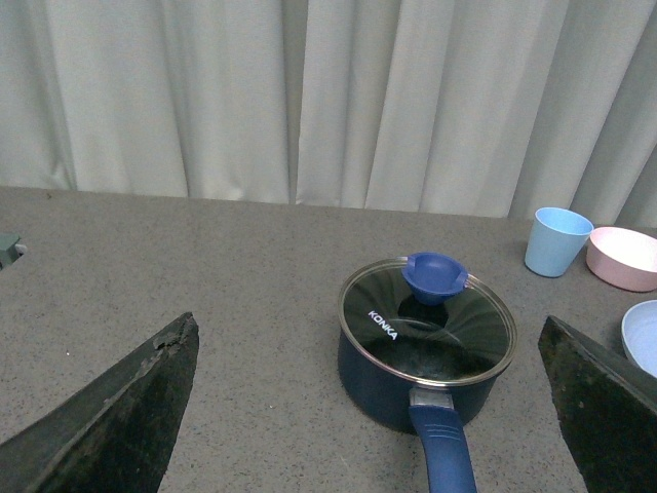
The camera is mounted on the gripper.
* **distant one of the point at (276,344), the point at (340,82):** The point at (340,82).
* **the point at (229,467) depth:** 0.337 meters.
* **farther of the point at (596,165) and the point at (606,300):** The point at (596,165).
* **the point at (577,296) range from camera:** 0.570 meters.
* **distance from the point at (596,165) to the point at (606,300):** 0.274 meters.
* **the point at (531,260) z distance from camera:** 0.607 meters.
